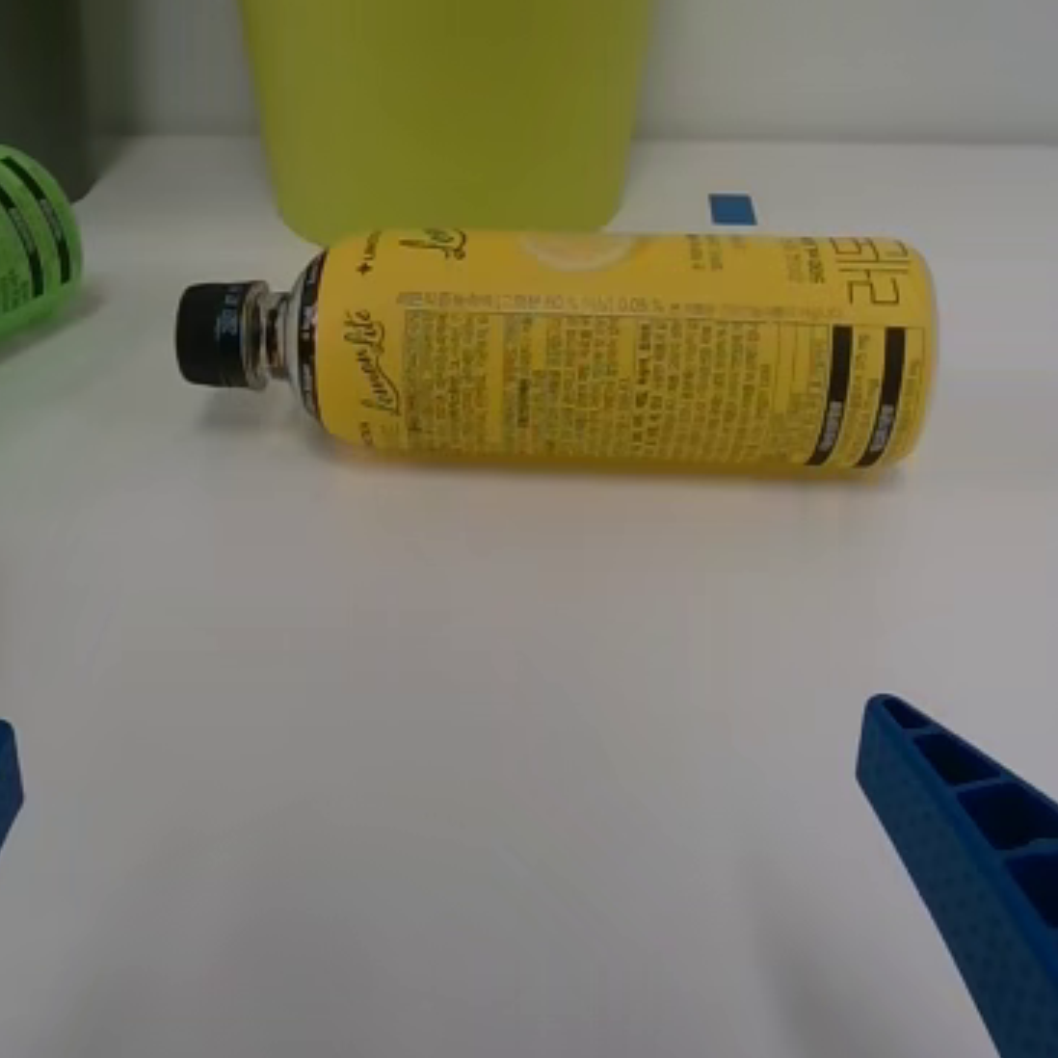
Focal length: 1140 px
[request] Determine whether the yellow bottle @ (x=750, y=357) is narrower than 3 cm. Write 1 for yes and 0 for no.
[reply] 0
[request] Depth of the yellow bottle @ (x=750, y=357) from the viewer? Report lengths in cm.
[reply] 29.2
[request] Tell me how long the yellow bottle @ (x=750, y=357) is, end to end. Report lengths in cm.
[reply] 20.4
